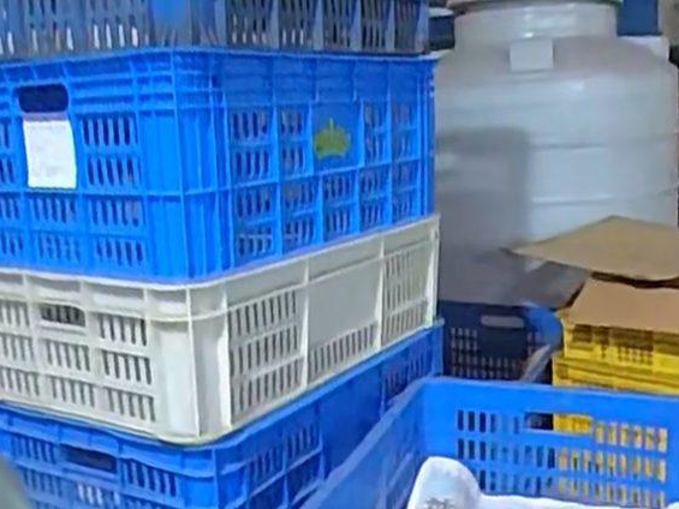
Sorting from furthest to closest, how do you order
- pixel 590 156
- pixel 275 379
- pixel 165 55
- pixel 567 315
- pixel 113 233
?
1. pixel 590 156
2. pixel 567 315
3. pixel 275 379
4. pixel 113 233
5. pixel 165 55

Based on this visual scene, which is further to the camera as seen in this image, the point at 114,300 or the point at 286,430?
the point at 286,430

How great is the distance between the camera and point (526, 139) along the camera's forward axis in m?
2.08

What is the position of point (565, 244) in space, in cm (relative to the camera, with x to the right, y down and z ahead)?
(49.3, -2.2, 190.7)

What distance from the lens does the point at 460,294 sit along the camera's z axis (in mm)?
2175

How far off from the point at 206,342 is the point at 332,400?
0.28m

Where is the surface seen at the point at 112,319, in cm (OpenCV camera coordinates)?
(-23.7, 6.8, 91.3)

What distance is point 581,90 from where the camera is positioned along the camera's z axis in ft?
6.67

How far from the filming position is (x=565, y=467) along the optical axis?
47.57 inches

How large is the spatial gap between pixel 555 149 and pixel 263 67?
4.303ft

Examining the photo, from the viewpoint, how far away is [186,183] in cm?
85.6

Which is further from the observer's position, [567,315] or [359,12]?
[567,315]

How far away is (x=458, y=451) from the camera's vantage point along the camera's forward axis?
1.26m

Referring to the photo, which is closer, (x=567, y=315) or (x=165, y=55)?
(x=165, y=55)

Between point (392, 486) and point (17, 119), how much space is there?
657mm

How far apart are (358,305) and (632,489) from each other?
17.59 inches

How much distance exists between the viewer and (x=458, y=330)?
216.4 centimetres

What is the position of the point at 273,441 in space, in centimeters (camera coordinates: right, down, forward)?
(-7.6, 21.4, 100.1)

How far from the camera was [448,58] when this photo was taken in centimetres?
199.9

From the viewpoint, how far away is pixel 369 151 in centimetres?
113.2

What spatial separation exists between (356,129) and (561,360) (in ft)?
3.16

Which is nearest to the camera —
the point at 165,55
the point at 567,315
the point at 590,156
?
the point at 165,55

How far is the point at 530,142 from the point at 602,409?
1.04 m
